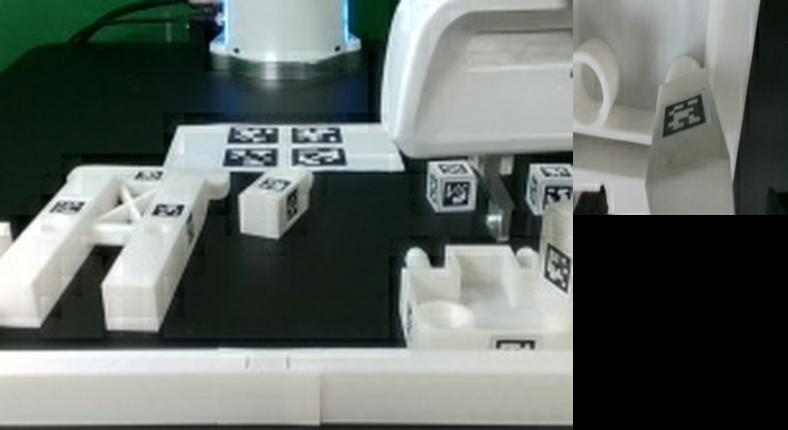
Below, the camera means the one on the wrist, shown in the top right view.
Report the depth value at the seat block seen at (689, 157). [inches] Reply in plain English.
Measured from the camera, the seat block seen at (689, 157) is 2.9in away.
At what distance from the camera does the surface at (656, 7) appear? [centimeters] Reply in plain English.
The z-distance from the camera to the surface at (656, 7) is 14.0cm.
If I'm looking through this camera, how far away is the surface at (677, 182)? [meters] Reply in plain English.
Seen from the camera, the surface at (677, 182) lies at a depth of 0.069m.
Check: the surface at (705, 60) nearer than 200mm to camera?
yes
